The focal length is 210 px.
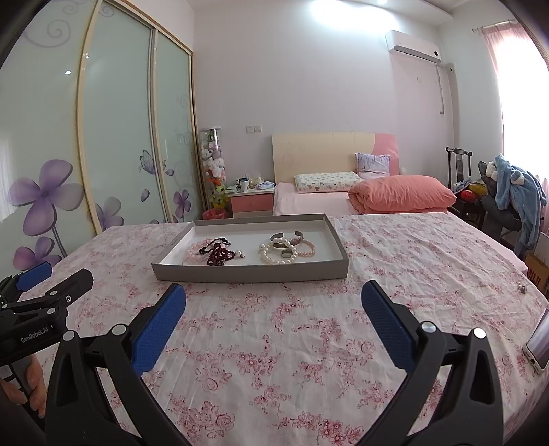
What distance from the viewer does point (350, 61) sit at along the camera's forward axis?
182.3cm

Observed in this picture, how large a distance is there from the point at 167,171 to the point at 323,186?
1.400 meters

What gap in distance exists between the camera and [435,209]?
1.081m

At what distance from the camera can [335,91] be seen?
198.5 centimetres

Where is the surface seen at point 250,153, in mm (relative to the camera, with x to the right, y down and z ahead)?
(-260, -773, 2290)

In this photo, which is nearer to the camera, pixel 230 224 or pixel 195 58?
pixel 230 224

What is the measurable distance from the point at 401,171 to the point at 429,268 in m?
2.374

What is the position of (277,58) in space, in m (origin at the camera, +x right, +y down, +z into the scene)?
(0.038, -1.861, 1.867)

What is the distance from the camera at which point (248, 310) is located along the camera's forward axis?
0.260 metres

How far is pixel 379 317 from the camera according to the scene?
83 millimetres

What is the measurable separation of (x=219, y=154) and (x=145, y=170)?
90.9cm

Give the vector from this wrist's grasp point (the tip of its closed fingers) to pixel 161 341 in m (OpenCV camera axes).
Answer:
(-0.050, 0.016, -0.057)

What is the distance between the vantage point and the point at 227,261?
14.83 inches

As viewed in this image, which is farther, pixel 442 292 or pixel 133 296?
pixel 133 296

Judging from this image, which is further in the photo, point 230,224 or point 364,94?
point 364,94

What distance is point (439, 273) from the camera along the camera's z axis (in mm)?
269

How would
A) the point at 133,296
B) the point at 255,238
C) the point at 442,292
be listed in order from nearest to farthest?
the point at 442,292
the point at 133,296
the point at 255,238

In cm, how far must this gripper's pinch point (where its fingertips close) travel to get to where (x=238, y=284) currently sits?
20.3

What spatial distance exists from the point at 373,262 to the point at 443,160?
117.57 inches

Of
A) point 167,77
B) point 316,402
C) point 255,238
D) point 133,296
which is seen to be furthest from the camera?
point 167,77

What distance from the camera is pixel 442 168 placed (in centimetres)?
219.3

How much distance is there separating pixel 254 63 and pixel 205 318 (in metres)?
2.547

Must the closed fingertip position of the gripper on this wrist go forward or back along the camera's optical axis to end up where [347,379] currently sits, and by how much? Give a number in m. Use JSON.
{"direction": "forward", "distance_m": 0.022}

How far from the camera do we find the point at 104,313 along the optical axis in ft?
0.764

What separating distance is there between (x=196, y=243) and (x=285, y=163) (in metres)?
1.951

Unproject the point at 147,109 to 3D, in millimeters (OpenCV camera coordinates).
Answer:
(-1009, -897, 1282)

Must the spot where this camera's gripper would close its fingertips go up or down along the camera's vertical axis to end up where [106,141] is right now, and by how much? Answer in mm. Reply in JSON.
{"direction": "up", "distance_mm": 531}
